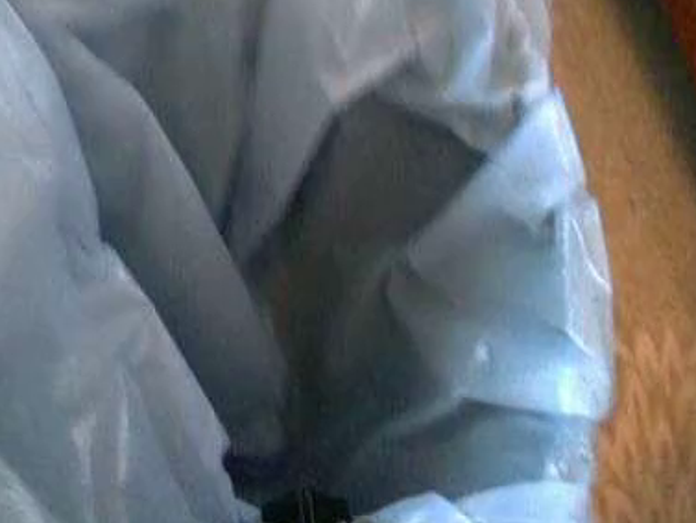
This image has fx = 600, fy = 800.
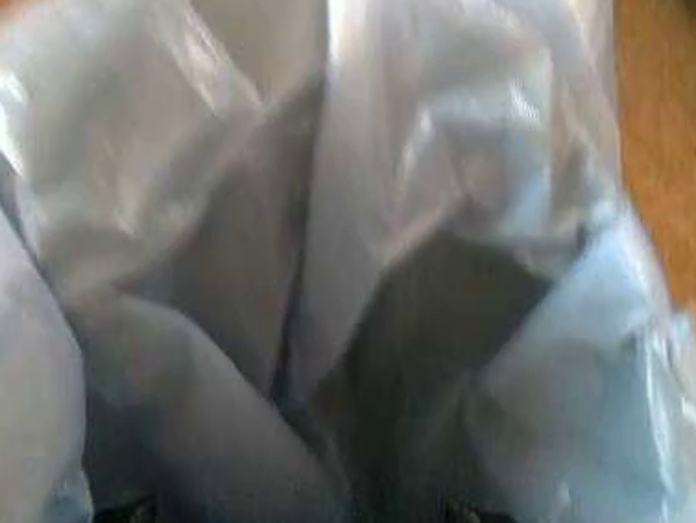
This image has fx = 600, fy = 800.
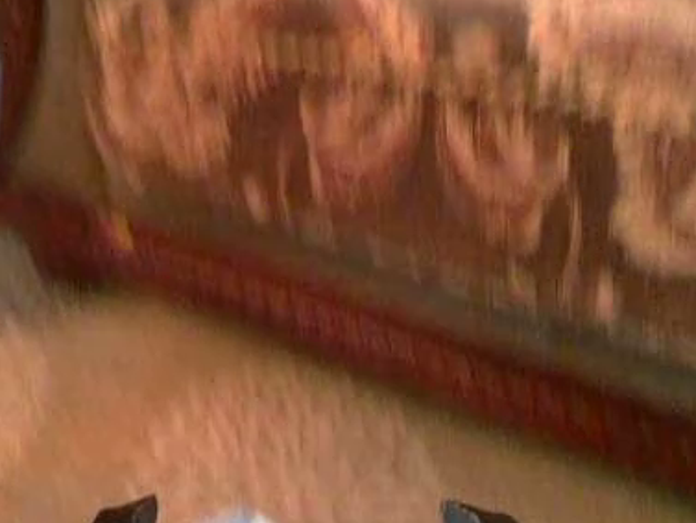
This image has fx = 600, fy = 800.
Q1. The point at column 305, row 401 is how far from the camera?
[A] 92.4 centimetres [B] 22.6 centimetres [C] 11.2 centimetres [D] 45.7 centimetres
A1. [A]

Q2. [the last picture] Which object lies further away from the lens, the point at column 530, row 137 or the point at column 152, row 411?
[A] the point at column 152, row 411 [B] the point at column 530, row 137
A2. [A]

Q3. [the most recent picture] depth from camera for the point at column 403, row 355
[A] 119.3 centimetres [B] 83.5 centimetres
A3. [B]

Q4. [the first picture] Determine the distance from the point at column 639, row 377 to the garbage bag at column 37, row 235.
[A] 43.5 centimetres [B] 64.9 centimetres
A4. [B]

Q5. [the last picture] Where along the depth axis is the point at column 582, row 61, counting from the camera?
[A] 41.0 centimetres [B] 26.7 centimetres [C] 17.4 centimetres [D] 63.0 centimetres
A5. [D]

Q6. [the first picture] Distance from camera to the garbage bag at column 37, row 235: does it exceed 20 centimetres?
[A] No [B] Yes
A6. [A]

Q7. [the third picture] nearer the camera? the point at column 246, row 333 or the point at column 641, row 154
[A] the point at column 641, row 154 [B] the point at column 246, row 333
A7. [A]

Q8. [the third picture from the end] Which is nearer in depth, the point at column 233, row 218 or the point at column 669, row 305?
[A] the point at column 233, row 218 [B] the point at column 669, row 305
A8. [A]

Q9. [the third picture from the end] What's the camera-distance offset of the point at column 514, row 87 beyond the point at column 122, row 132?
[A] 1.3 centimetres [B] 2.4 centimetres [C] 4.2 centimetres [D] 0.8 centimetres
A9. [C]

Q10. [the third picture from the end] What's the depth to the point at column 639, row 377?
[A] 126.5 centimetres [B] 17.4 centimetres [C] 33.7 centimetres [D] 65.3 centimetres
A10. [D]

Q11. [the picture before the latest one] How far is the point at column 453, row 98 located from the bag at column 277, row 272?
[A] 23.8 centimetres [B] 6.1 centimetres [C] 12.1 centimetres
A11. [B]

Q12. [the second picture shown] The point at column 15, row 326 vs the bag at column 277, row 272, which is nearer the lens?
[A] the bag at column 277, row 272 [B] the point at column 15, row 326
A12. [B]

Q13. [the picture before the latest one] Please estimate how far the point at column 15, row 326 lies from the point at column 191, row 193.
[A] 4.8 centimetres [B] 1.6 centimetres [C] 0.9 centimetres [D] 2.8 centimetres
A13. [A]

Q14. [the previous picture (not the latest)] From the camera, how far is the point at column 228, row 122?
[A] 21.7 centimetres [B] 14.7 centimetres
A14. [B]

